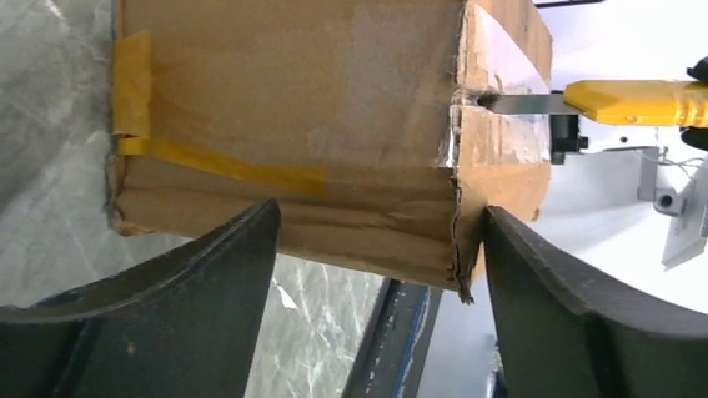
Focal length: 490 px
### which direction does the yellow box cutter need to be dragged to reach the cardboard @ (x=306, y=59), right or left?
left

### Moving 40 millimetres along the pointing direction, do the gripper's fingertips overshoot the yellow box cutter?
Yes

